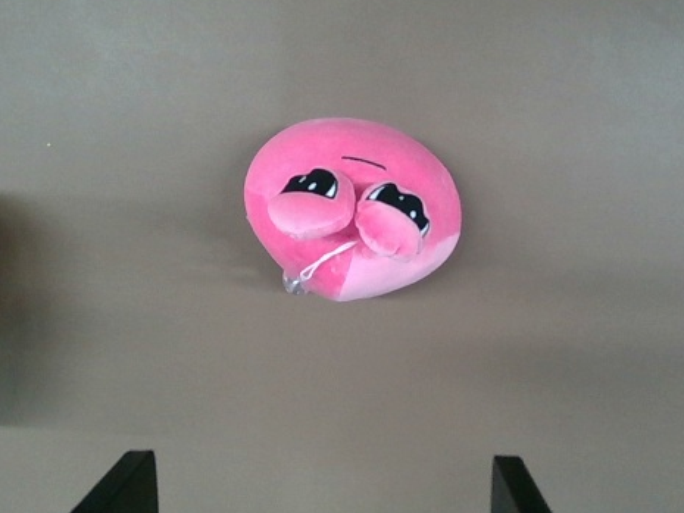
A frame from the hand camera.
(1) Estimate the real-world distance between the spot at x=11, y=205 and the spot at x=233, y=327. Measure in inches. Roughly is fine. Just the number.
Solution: 10
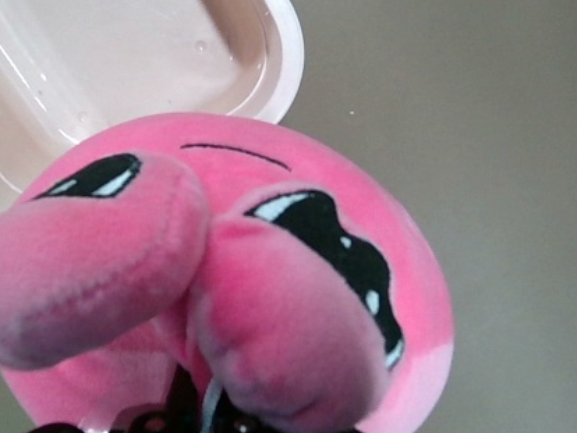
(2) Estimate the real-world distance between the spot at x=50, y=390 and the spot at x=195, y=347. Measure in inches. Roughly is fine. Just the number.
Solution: 2
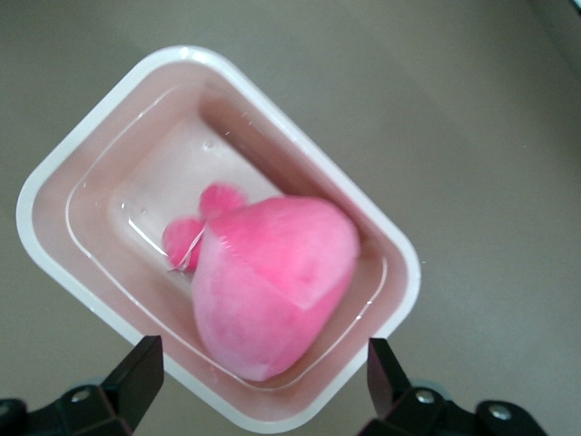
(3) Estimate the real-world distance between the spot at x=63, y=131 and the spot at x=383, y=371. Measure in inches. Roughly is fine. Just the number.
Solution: 18
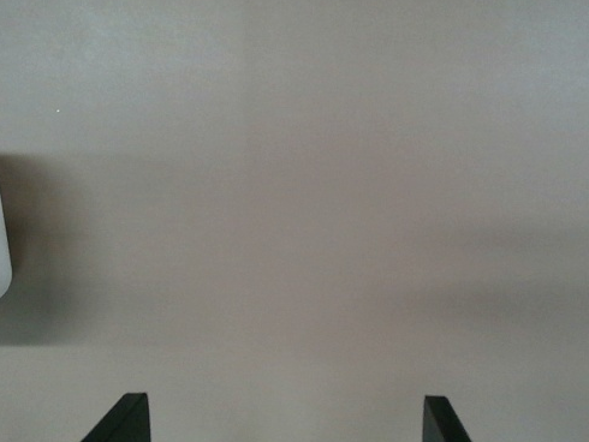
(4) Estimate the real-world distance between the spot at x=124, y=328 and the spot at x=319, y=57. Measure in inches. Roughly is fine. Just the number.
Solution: 17
